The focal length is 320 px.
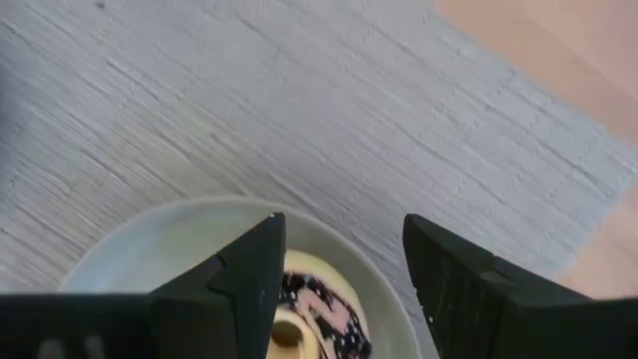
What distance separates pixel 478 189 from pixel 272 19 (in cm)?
14.2

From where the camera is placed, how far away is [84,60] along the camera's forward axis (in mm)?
177

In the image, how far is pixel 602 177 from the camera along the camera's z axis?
16.8 cm

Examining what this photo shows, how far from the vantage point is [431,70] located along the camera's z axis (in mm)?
169

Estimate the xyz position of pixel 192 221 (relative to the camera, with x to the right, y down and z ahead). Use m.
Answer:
(-0.065, 0.021, 0.165)

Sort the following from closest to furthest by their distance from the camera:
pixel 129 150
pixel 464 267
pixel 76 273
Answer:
pixel 464 267
pixel 76 273
pixel 129 150

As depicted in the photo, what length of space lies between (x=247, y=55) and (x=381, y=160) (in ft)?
0.298

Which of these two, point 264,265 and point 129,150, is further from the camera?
point 129,150

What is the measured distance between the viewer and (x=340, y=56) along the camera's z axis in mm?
171

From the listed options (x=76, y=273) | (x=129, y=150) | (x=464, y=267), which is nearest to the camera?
(x=464, y=267)

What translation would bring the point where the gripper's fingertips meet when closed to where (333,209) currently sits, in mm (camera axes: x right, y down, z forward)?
(-4, -3, 65)

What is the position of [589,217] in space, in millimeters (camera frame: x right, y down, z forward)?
(142, 19, 169)

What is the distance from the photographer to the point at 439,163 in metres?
0.171

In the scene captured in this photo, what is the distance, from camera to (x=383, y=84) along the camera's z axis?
0.171 meters

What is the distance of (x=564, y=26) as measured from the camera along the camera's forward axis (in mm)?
166

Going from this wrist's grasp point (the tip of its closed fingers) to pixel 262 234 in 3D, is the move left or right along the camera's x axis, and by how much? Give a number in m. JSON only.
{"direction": "left", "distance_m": 0.026}

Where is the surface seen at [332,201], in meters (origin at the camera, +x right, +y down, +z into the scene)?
(0.006, 0.011, 0.174)

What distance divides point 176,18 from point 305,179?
11.2 centimetres

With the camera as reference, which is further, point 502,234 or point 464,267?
point 502,234

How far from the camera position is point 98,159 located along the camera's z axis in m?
0.179

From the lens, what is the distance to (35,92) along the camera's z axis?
179mm

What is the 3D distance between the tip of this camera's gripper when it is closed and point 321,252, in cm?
5.9

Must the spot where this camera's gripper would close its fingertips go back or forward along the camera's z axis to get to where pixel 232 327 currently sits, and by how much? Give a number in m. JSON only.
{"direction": "back", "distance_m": 0.052}

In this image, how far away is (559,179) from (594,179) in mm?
18

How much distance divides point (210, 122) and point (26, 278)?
14.0cm

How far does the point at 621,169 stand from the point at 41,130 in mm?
315
